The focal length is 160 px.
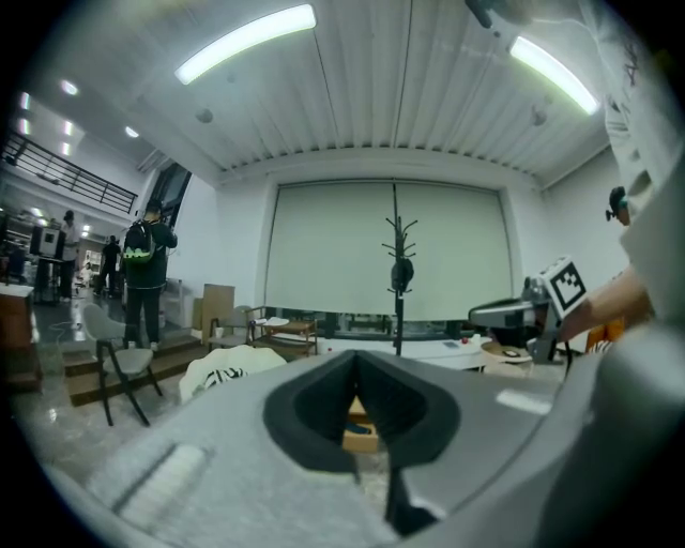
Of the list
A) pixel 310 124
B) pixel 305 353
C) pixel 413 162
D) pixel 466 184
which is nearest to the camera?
pixel 305 353

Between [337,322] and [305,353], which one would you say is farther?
[337,322]

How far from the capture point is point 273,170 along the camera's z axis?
194.2 cm

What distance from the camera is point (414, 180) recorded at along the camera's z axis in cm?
198.8

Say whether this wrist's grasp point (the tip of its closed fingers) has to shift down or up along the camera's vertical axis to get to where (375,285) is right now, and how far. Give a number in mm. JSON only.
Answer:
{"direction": "down", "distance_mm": 149}

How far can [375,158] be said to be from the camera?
1782mm

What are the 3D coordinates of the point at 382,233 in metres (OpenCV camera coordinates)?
(0.408, -0.428, 1.955)

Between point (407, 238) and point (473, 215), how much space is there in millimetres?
1065

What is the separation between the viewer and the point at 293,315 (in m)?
2.31

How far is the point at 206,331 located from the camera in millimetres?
1744

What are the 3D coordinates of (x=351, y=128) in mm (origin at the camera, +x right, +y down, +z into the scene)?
(21, -1658, 1564)

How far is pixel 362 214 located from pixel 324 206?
0.52 meters

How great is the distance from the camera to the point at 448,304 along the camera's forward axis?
176.5 centimetres

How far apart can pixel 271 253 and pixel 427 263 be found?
6.706 ft

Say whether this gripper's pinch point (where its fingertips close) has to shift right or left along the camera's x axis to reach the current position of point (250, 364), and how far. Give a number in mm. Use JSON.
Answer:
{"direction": "left", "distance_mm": 823}

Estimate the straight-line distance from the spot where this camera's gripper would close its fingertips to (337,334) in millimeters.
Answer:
2052

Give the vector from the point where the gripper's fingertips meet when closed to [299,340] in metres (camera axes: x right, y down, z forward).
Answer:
(-0.565, 0.749, 1.533)

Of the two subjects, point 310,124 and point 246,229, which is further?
point 246,229

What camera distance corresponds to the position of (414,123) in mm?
1377

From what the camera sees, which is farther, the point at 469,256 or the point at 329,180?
the point at 329,180

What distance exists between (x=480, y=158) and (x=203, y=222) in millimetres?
4341

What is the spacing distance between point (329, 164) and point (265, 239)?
1300 millimetres

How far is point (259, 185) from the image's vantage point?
2.02 meters

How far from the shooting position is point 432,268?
6.036 feet

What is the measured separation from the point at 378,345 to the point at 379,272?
86.7cm

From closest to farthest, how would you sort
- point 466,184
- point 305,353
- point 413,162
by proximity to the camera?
point 305,353 < point 413,162 < point 466,184

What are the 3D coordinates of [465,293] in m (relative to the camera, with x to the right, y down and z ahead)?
(1.441, 0.322, 1.756)
